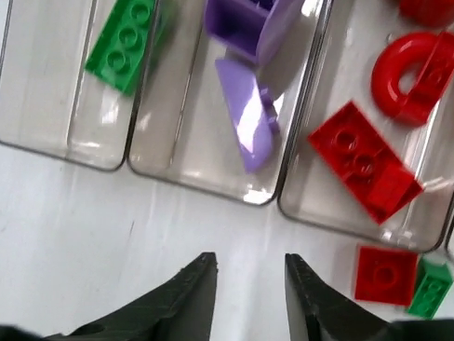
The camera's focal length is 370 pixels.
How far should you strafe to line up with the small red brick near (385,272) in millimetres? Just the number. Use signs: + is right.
+76

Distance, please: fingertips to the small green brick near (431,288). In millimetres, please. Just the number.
123

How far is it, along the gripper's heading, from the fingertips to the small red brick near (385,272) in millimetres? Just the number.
26

